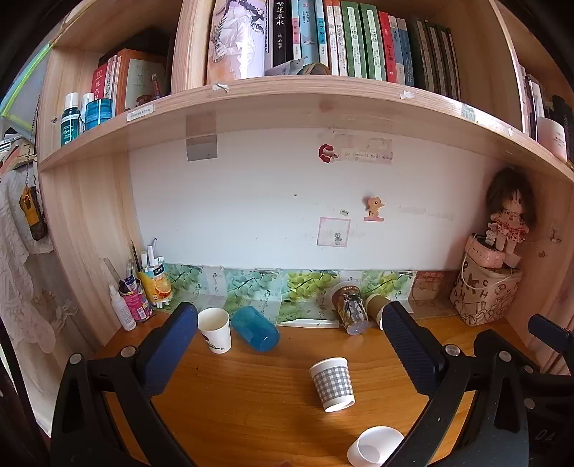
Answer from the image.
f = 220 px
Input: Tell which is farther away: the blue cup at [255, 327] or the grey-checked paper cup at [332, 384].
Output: the blue cup
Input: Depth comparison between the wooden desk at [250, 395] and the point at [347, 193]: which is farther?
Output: the point at [347, 193]
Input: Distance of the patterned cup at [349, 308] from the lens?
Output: 18.8 inches
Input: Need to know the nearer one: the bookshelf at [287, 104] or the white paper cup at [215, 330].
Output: the bookshelf
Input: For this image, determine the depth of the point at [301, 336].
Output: 19.0 inches
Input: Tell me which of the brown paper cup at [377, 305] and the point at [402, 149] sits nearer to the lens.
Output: the point at [402, 149]
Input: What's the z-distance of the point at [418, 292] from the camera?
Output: 22.0 inches
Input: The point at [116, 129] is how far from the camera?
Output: 6.6 inches
